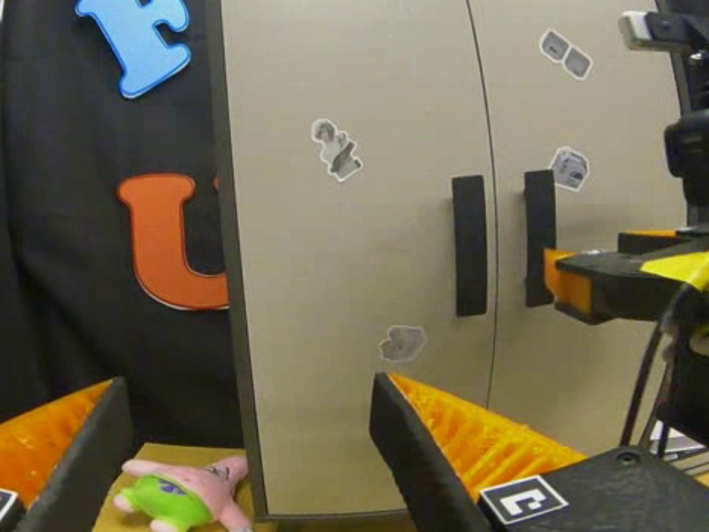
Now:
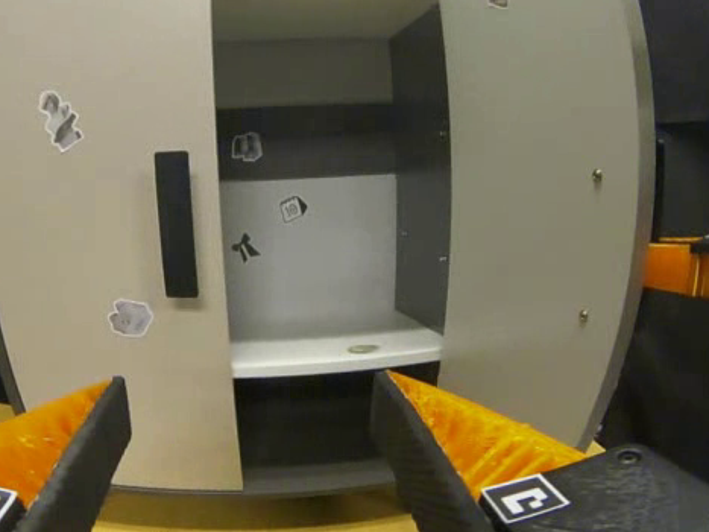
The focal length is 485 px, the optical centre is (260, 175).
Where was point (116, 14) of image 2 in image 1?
[385, 41]
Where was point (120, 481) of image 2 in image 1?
[346, 514]
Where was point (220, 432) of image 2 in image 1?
hidden
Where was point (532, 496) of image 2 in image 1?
on the gripper
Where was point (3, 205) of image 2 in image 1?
[270, 238]
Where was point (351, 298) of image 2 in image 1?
hidden
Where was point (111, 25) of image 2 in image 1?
[382, 52]
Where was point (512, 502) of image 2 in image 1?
on the gripper
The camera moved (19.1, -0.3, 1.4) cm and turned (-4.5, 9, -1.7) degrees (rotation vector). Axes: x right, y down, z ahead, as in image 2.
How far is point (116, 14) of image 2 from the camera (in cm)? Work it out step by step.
Same point in image 1: (385, 41)
Lens distortion: too large to triangulate
Depth ≈ 42.3 cm
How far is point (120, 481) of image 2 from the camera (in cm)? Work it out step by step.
Same point in image 1: (346, 514)
Lens distortion: too large to triangulate
Depth ≈ 47.7 cm
